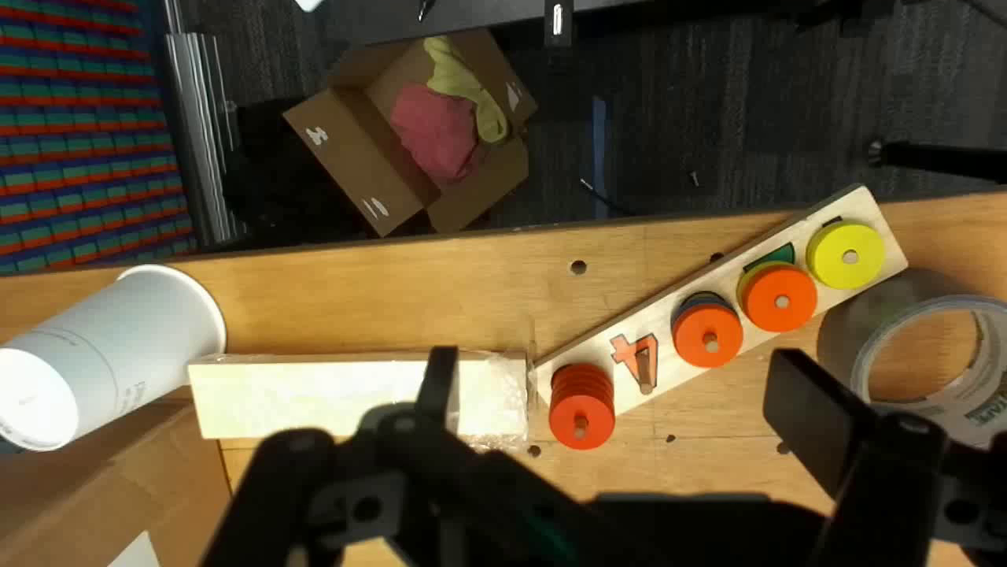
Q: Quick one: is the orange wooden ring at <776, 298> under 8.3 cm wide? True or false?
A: true
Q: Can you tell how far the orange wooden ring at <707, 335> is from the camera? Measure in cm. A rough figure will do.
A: 31 cm
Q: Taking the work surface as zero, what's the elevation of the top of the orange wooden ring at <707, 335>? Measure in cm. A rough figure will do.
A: 4 cm
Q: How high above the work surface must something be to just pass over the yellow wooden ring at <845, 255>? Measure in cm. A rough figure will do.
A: 3 cm
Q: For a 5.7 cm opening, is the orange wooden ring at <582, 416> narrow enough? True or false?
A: true
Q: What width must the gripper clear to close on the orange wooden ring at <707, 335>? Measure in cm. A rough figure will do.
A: 4 cm
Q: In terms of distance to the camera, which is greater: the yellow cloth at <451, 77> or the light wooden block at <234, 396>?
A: the yellow cloth
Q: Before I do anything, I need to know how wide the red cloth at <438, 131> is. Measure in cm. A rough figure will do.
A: 18 cm
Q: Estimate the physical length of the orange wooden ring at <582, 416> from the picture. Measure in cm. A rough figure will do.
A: 5 cm
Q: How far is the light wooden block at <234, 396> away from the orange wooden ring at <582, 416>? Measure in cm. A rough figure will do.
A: 22 cm
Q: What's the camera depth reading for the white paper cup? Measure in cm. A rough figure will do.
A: 33 cm
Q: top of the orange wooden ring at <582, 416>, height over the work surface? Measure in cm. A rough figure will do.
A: 6 cm
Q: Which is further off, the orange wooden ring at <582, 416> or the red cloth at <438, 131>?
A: the red cloth
